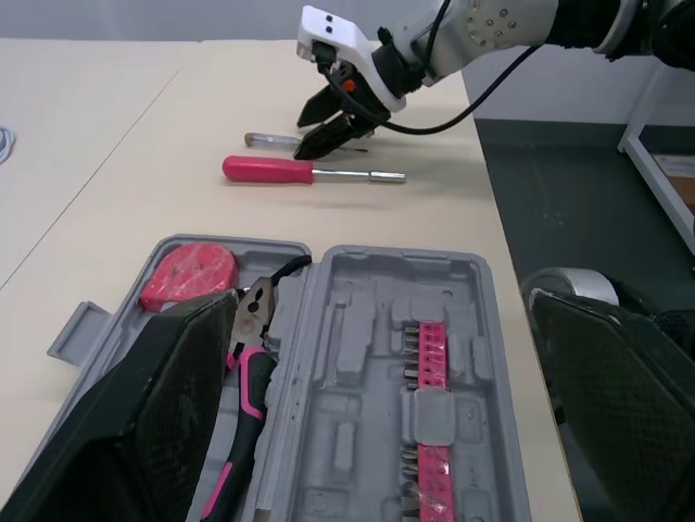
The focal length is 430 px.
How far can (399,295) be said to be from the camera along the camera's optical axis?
304mm

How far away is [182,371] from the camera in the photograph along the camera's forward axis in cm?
6.9

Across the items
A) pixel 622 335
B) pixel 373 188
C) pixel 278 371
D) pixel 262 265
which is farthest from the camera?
pixel 373 188

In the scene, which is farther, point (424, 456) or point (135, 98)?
point (135, 98)

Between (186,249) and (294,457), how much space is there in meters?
0.174

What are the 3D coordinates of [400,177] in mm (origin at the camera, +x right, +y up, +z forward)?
(46, 78, 400)

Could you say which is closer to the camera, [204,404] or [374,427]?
[204,404]

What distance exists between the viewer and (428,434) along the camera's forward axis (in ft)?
0.726

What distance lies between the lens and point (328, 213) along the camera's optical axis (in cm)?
37.7

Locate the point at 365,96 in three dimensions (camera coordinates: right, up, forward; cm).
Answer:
(1.3, 15.2, 39.2)

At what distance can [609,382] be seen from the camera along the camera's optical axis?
7.2 centimetres

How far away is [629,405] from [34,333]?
346 mm

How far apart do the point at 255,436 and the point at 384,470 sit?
0.070m

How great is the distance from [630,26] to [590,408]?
0.343 metres

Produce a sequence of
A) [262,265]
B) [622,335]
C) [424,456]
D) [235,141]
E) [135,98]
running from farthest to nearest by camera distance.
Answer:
[135,98] > [235,141] > [262,265] > [424,456] > [622,335]

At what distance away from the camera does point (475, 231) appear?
0.359m

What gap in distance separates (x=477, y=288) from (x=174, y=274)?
20.9cm

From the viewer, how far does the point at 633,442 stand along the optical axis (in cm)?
6.7

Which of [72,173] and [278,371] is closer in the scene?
[278,371]

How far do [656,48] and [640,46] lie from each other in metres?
0.019

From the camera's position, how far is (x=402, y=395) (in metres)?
0.243

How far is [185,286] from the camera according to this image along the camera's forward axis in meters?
0.290

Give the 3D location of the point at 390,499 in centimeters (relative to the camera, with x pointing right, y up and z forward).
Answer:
(2.0, -11.9, 21.4)
